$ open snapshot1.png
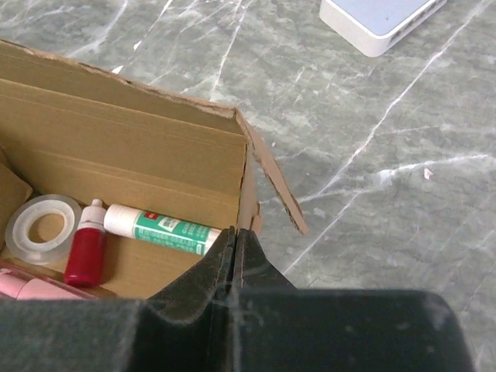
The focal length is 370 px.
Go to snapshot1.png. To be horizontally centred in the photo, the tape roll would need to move right.
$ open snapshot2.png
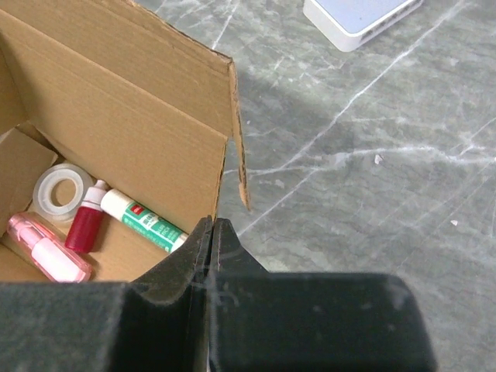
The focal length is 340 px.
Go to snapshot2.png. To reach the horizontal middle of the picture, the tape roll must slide right.
